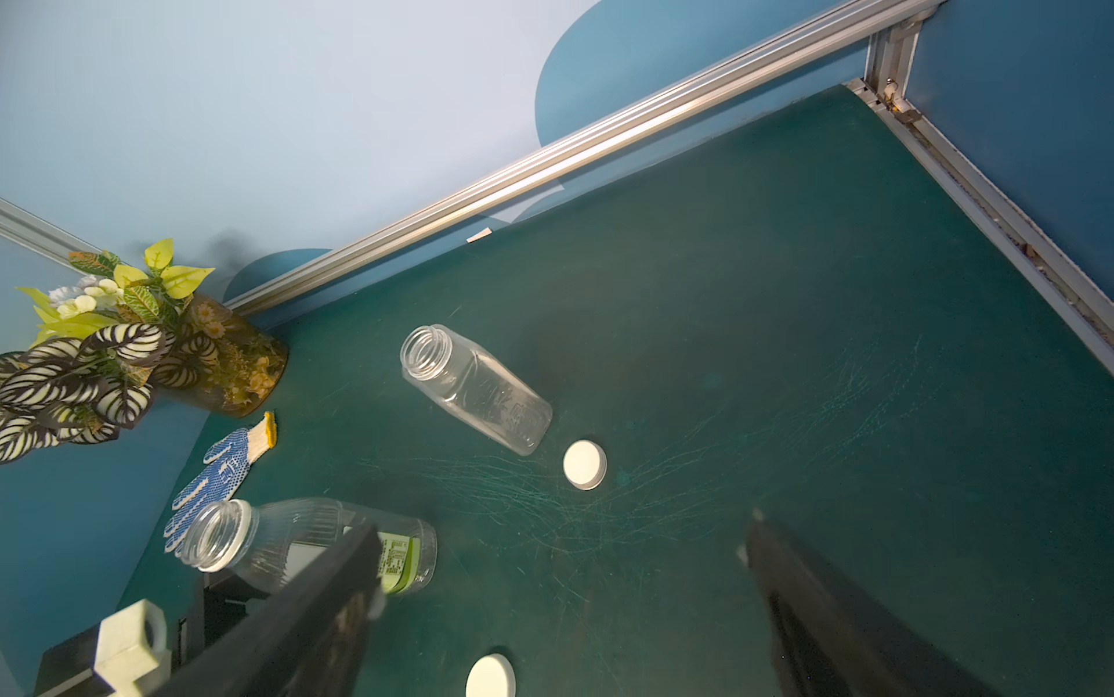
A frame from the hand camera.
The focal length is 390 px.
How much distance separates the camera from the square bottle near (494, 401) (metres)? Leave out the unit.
0.337
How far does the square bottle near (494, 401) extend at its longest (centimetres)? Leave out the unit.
16.1
